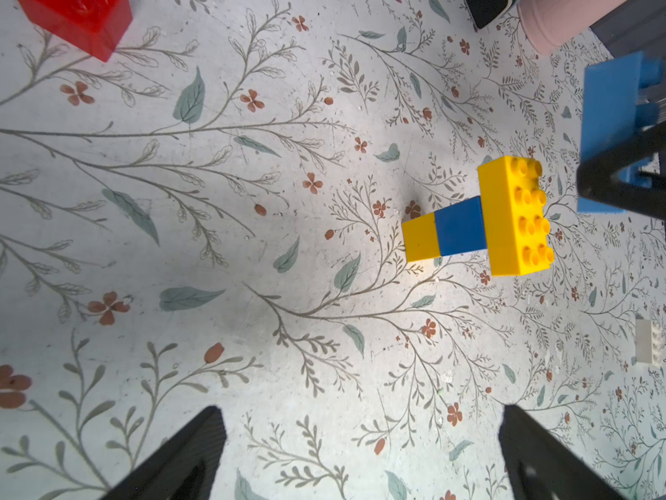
1. How far do I shift left or right to line up with the blue toy block located at column 458, row 220 (millimeters)? Digits only. Positive means right.
64
2. The gripper tips — how far from the yellow brick located at column 512, row 198 (millimeters)? Digits only.
123
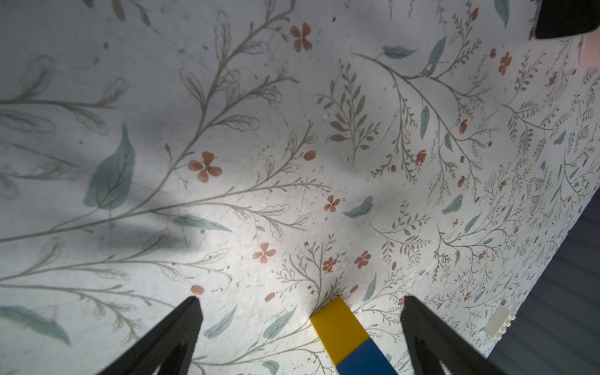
3. How far do I shift left or right to line up with the blue block (millimeters)? Digits only. Positive means right.
46
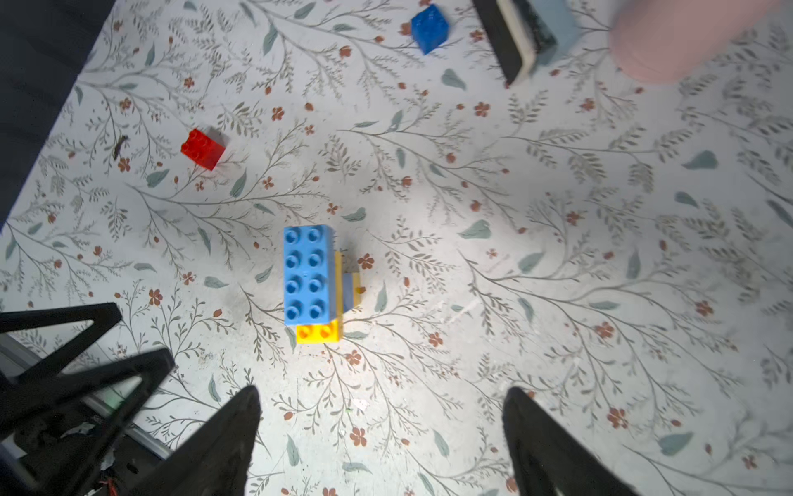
4. How far do I shift left or right to line up with the blue studded plastic brick located at column 309, row 257 (millimeters)? Digits only. Use signs: + is right.
-53
